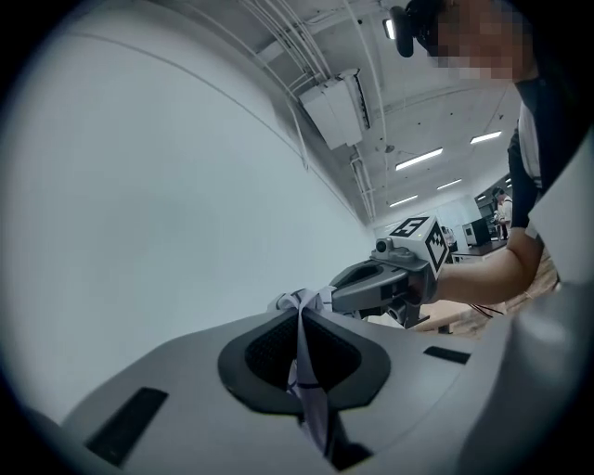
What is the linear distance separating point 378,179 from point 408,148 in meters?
1.132

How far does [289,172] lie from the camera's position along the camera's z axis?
693 mm

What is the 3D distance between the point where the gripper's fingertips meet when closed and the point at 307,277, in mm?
463

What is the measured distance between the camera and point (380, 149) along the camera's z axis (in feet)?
7.803

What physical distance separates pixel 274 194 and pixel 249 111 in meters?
0.459

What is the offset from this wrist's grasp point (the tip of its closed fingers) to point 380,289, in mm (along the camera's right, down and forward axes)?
(93, 8, 37)

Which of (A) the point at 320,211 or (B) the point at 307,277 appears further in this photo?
(A) the point at 320,211

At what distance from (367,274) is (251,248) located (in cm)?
28.1

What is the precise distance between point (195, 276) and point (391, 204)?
6.083 metres

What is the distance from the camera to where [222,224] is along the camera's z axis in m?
0.302

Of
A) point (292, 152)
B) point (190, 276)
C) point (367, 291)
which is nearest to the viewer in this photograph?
point (367, 291)

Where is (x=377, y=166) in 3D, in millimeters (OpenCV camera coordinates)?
(1913, -1713, 2844)

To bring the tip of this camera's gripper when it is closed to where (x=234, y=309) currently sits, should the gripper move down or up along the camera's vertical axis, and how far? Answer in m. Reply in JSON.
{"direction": "down", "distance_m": 0.099}

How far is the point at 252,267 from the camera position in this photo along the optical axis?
1.132 feet

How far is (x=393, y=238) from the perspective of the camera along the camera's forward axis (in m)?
0.194

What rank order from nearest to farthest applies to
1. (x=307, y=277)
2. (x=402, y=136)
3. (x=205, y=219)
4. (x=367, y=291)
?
(x=367, y=291), (x=205, y=219), (x=307, y=277), (x=402, y=136)

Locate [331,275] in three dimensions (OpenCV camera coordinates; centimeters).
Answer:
(20.8, 21.8, 80.1)

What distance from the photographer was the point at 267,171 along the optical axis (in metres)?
0.524

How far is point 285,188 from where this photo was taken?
60.9 centimetres

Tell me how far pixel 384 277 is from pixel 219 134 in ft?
1.792

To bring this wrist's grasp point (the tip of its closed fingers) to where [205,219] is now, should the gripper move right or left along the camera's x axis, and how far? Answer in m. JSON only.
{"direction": "left", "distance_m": 0.203}

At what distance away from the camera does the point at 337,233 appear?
115.6 centimetres

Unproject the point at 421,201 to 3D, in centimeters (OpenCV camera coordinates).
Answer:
(488.8, -143.7, 430.6)

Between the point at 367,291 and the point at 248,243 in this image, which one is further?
the point at 248,243

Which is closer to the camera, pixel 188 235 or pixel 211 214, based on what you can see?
pixel 188 235

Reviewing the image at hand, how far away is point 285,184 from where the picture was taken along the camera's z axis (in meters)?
0.623

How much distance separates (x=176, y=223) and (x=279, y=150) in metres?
0.649
